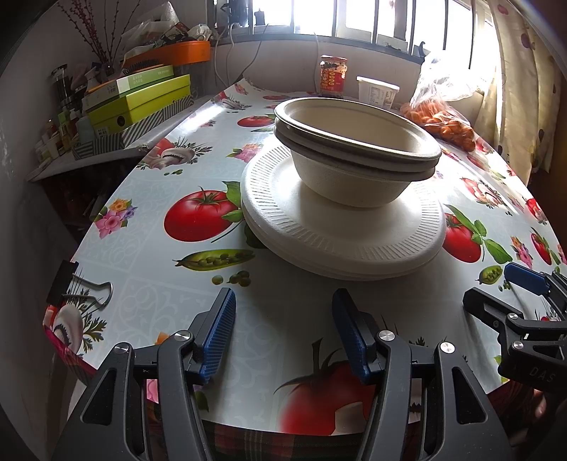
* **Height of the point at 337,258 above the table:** 2.7 cm
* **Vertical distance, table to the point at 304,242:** 2.7 cm
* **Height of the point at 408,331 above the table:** 0.0 cm
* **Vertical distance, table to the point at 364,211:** 1.6 cm
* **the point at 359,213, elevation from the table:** 1.6 cm
